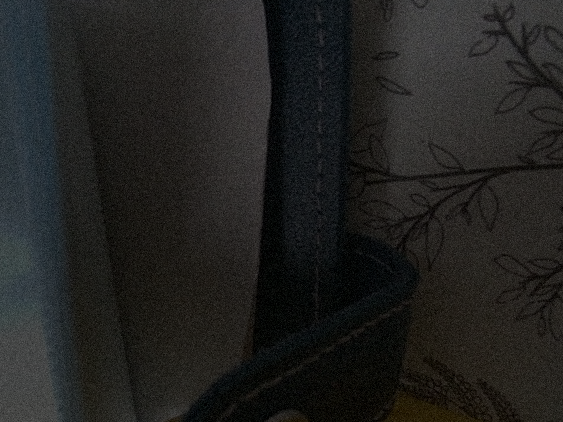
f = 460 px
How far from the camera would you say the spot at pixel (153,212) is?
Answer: approximately 85 mm
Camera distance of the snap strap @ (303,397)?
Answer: approximately 53 mm
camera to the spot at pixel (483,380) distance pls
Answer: approximately 75 mm
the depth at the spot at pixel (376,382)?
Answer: approximately 64 mm
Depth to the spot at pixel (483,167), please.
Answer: approximately 66 mm
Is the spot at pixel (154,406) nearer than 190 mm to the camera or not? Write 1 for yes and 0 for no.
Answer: 1
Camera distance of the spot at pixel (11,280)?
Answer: approximately 83 mm
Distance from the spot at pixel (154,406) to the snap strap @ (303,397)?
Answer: approximately 55 mm
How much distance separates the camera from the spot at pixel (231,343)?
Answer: approximately 85 mm
